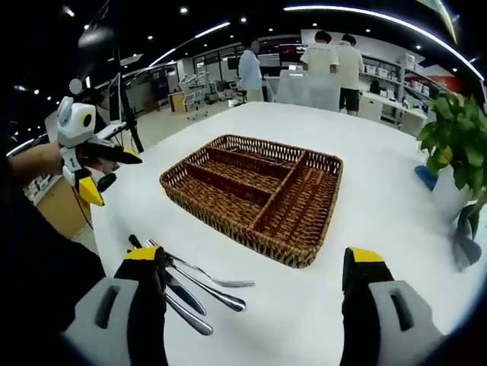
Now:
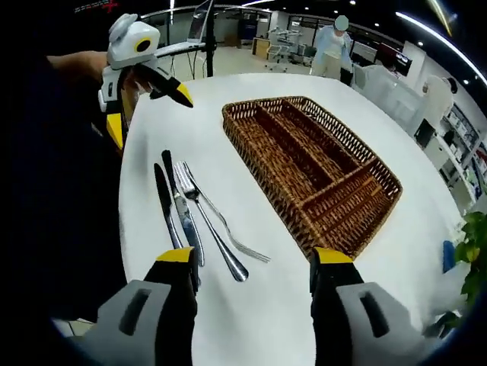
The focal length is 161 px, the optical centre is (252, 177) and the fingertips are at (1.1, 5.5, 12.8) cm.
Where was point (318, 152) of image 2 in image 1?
[253, 176]
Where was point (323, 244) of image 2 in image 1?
[288, 246]
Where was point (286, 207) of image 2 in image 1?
[242, 234]
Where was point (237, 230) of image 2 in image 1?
[216, 272]
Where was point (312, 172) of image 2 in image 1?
[253, 196]
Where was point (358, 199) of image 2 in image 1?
[307, 193]
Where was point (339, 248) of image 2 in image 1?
[312, 241]
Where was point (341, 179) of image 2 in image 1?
[278, 188]
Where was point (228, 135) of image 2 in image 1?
[174, 200]
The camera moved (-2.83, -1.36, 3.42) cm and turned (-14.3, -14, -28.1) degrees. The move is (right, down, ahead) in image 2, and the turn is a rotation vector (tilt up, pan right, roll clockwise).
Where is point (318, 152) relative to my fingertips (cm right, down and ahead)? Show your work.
Same point in image 1: (253, 176)
Lens distortion: too large to triangulate
Depth ≈ 31.8 cm
Right of the camera ≈ 14.0 cm
Down from the camera ≈ -5.4 cm
From the fingertips = (right, down, depth) - fingertips = (14.0, -5.4, 31.8) - (1.1, 5.5, 12.8) = (12.9, -10.9, 19.0) cm
Between the fingers? no
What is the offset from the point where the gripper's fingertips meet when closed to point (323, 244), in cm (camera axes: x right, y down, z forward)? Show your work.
Same point in image 1: (288, 246)
Lens distortion: too large to triangulate
Depth ≈ 15.7 cm
Right of the camera ≈ 8.0 cm
Down from the camera ≈ 7.5 cm
From the fingertips = (right, down, depth) - fingertips = (8.0, 7.5, 15.7) - (1.1, 5.5, 12.8) = (6.9, 2.0, 2.9) cm
Between the fingers? no
